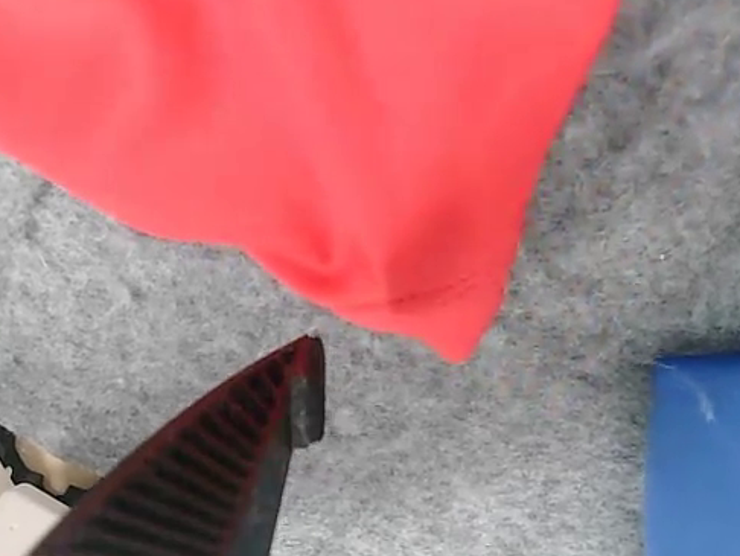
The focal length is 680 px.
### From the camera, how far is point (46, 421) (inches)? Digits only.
9.1

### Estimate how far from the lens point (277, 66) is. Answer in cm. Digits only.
14.2

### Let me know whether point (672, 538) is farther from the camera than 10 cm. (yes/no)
yes

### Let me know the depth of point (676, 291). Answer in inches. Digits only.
6.8

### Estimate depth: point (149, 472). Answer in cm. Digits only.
9.3

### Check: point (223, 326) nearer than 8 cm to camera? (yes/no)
no

